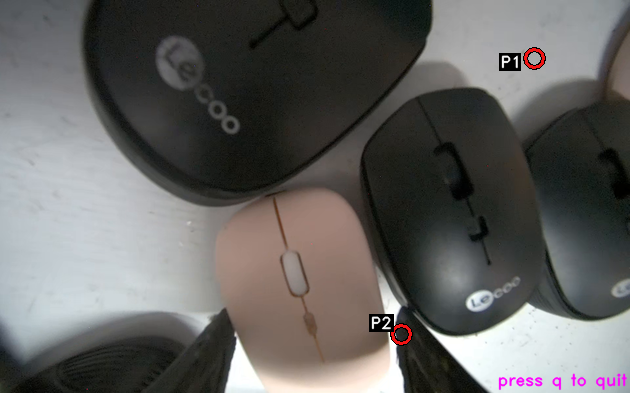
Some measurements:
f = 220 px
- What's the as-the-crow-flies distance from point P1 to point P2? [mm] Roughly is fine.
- Approximately 113 millimeters.
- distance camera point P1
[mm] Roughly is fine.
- Approximately 85 millimeters.
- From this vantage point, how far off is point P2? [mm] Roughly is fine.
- Approximately 87 millimeters.
